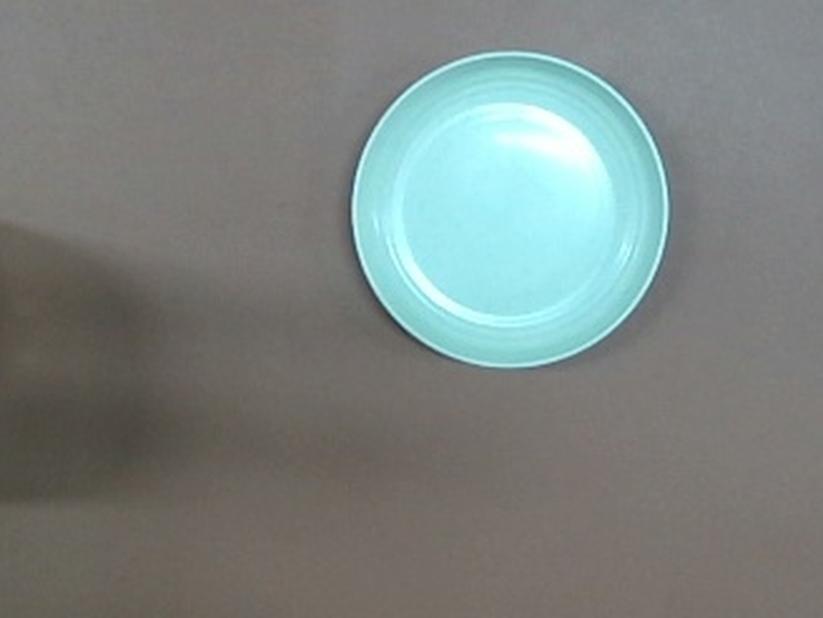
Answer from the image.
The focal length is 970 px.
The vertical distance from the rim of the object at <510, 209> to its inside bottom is 1.4 centimeters.
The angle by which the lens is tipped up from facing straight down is 10°.
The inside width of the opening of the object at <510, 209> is 18.3 centimeters.
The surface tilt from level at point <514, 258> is 1°.
